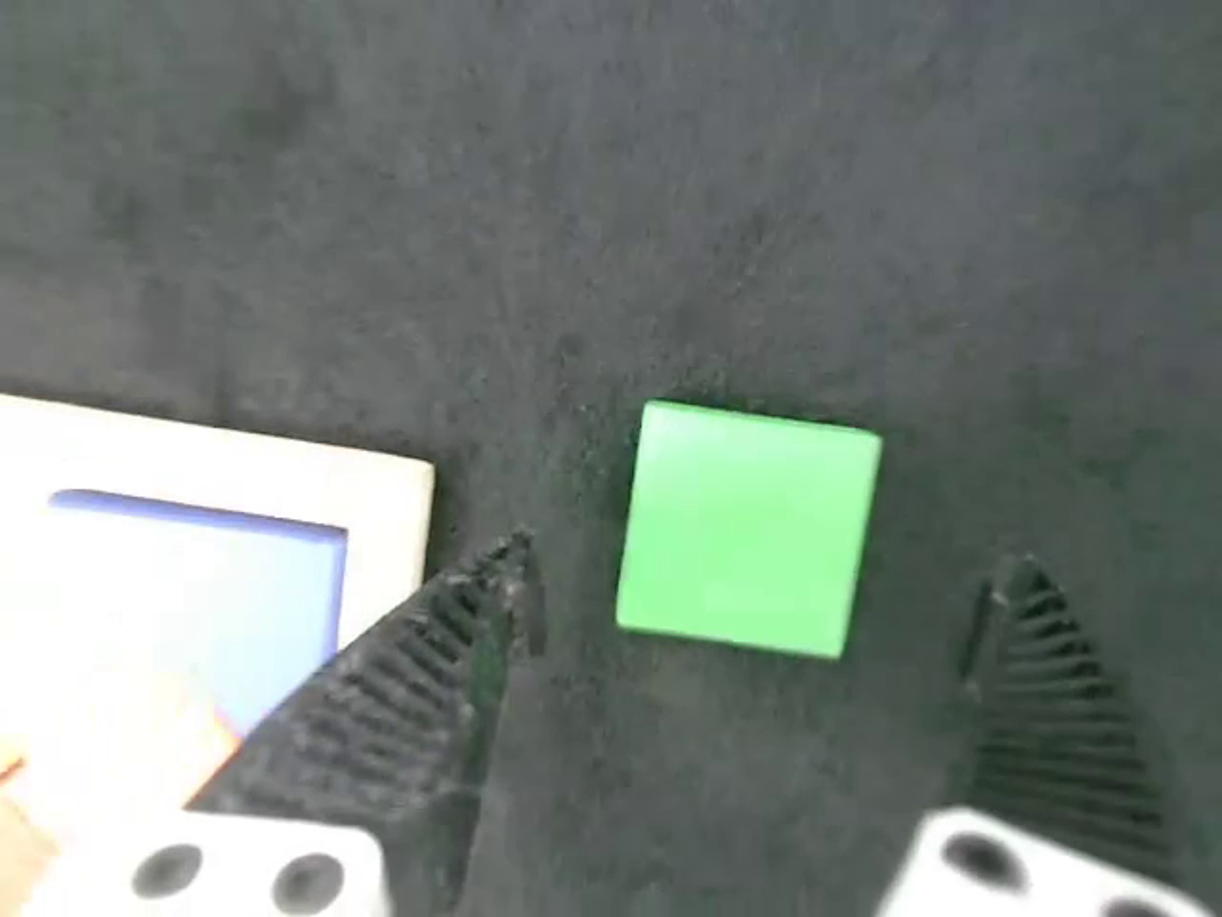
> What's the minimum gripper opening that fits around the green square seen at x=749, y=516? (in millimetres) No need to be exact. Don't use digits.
thirty-four millimetres
